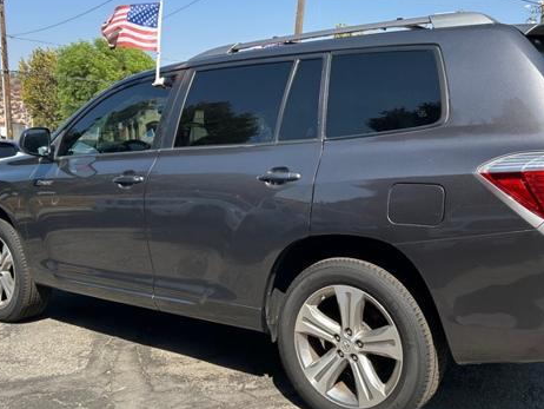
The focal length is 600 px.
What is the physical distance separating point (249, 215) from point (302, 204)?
1.10 feet

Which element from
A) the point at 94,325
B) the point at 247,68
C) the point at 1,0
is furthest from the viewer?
the point at 1,0

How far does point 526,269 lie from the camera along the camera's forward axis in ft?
7.81

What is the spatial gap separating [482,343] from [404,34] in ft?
4.99

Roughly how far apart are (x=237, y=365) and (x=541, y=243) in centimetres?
218

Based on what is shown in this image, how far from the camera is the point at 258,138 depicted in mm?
3314

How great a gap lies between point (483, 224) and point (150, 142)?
220 cm

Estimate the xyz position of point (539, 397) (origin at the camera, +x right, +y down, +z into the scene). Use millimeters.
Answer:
(1498, 1080, 3289)

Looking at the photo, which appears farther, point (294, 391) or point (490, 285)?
point (294, 391)

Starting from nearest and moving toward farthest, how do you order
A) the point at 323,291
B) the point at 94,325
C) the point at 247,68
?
the point at 323,291 < the point at 247,68 < the point at 94,325

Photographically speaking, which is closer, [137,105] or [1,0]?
[137,105]

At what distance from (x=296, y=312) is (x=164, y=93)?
5.62ft

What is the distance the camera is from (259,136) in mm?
3317

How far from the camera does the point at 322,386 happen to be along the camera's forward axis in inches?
119

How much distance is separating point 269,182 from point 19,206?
7.68 feet

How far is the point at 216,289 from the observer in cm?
337

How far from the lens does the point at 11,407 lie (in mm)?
3372

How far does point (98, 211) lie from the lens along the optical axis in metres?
3.93

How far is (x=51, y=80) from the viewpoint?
5982 centimetres

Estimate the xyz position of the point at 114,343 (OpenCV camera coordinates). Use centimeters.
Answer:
(-112, 100, 438)

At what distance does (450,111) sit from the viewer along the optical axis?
8.81 feet

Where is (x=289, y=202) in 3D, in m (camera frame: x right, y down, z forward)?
(0.09, -0.01, 3.00)

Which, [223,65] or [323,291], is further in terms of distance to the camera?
[223,65]
